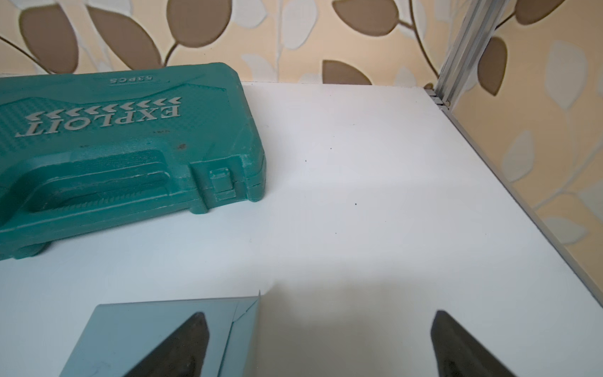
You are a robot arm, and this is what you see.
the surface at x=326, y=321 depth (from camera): 0.169 meters
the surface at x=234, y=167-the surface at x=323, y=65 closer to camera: the surface at x=234, y=167
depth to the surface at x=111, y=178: 0.220 meters
